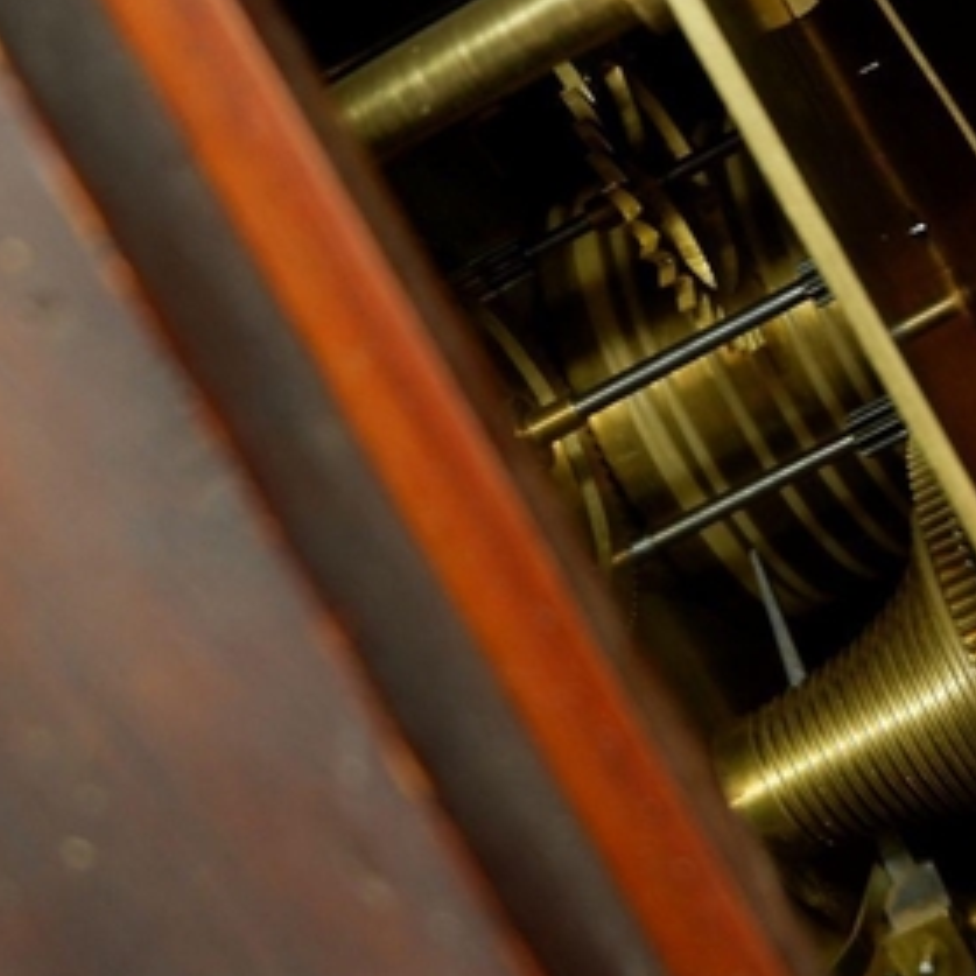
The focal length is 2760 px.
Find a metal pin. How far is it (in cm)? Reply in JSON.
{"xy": [676, 358], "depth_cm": 41.3}
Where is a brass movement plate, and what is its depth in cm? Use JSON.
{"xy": [841, 236], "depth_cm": 35.0}
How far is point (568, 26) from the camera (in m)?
0.35
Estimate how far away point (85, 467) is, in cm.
31.5
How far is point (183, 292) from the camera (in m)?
0.32
